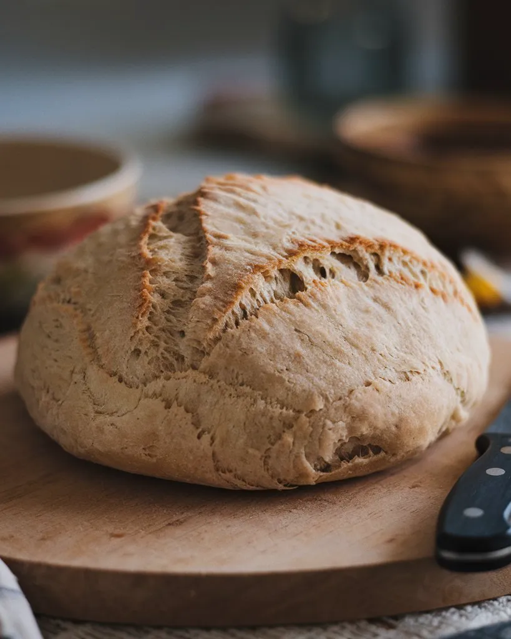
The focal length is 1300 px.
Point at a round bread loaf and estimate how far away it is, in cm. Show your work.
Location: (252, 341)
Opposite edges: (19, 347), (485, 334)
Span in pixels = √((485 - 19)² + (347 - 334)²) = 466 px
Real span ≈ 20.1 cm
Distance = focal length · real span / span in pixels = 1300 · 20.1 / 466 = 56.1 cm
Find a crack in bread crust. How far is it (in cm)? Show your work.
Location: (333, 268)
Opposite edges: (236, 293), (438, 264)
Span in pixels = √((438 - 236)² + (293 - 264)²) = 204 px
Real span ≈ 9.1 cm
Distance = focal length · real span / span in pixels = 1300 · 9.1 / 204 = 58.0 cm
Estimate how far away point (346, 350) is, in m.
0.551
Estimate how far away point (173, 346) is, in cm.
55.6
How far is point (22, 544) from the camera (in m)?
0.522
